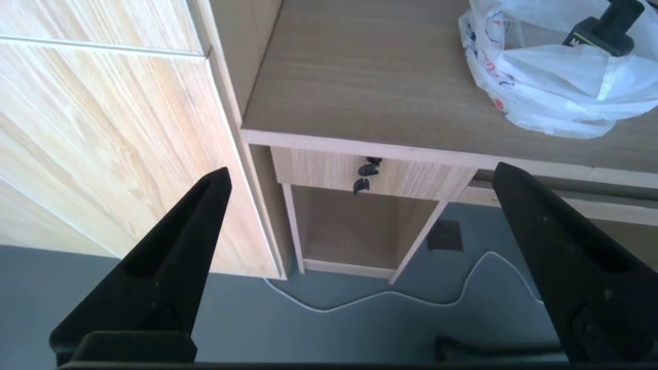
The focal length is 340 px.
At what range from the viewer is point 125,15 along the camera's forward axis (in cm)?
29.8

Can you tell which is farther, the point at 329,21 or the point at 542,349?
the point at 542,349

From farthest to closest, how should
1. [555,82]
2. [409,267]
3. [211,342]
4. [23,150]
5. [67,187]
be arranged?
[409,267], [211,342], [67,187], [23,150], [555,82]

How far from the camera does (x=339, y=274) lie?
101.7cm

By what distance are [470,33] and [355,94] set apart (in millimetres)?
184

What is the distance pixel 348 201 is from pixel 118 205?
23.07 inches

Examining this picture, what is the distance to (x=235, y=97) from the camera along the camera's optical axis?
38.7cm

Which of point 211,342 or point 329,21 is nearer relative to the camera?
point 329,21

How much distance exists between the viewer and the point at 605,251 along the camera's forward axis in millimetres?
84

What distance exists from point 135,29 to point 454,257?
3.330 ft

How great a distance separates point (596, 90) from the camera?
0.347m

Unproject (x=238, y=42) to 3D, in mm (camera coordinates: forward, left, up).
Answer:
(374, 102, 169)

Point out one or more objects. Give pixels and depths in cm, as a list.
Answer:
- shopping bag (544,76): 38.2 cm
- bottle (609,25): 36.6 cm

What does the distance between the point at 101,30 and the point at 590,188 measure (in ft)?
2.110

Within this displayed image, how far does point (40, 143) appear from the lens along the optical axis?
1.493ft

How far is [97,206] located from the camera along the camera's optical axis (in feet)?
1.975

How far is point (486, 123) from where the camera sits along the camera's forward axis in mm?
432

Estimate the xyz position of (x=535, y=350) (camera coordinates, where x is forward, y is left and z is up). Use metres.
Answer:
(0.936, -0.575, -0.438)
